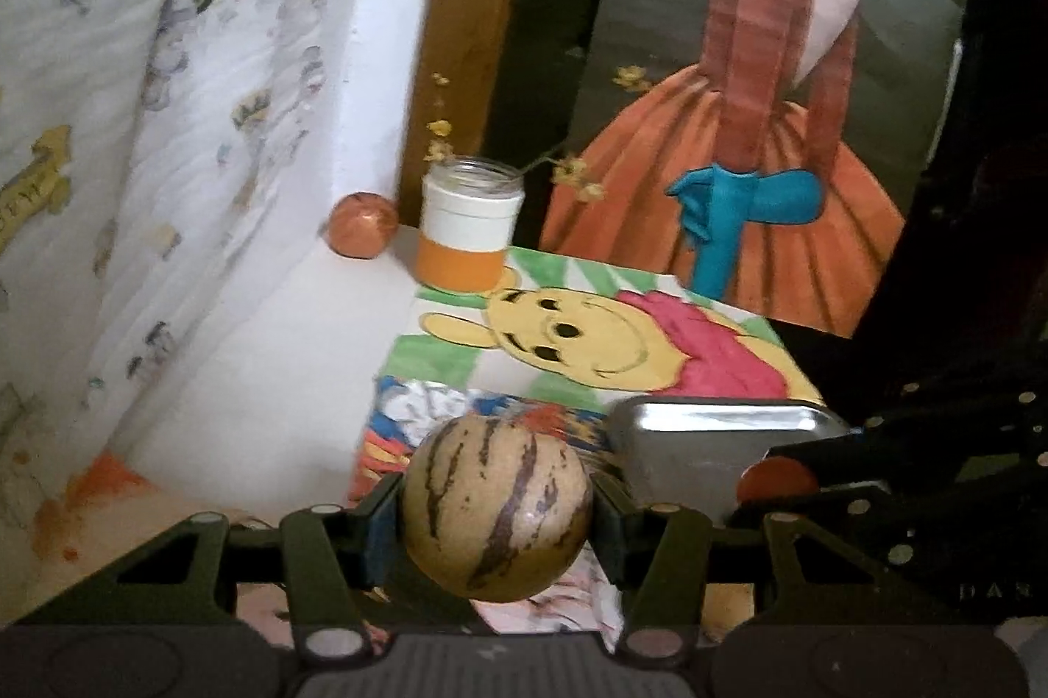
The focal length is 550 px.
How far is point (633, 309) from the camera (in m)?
0.508
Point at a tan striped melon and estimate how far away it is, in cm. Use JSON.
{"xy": [495, 508], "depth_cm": 12.1}
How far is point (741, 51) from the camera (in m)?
0.618
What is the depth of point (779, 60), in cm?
61.7
